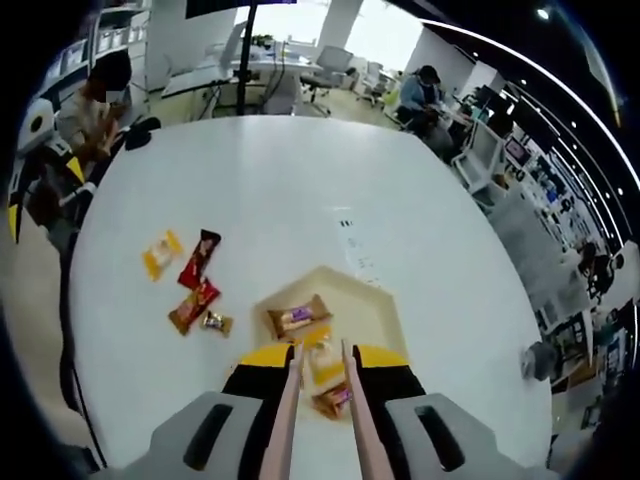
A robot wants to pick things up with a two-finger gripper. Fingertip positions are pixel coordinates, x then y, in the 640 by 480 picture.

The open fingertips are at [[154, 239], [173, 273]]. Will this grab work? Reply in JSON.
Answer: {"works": true}

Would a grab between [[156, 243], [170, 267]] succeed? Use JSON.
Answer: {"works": true}

